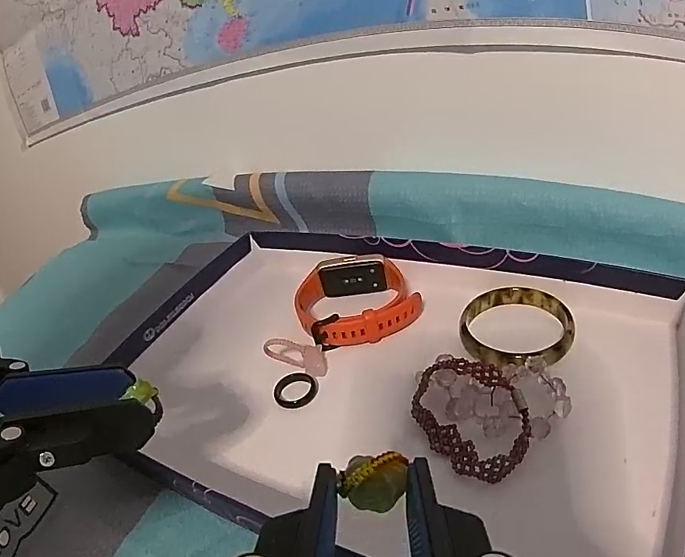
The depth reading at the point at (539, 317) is twenty-five centimetres.
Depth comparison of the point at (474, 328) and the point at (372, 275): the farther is the point at (372, 275).
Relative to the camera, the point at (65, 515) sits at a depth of twenty centimetres.
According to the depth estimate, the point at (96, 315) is thirty-seven centimetres from the camera.
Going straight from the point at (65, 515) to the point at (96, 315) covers twenty centimetres.
